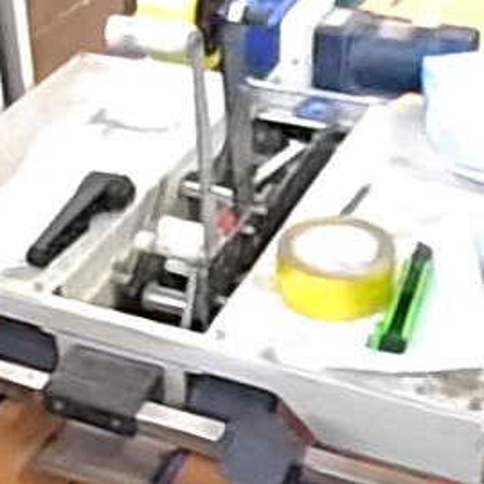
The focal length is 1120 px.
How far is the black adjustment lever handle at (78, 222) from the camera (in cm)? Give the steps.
Opposite edges: (25, 259), (131, 179)
Physical span: about 14.3 cm
Apparent span = sqrt((131 - 25)^2 + (259 - 179)^2) = 133 px
Depth = focal length * physical span / apparent span = 1120 * 14.3 / 133 = 120.4 cm
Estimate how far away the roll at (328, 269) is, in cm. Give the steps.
Opposite edges: (275, 267), (396, 267)
Physical span: about 11.7 cm
Apparent span = 396 - 275 = 121 px
Depth = focal length * physical span / apparent span = 1120 * 11.7 / 121 = 108.3 cm
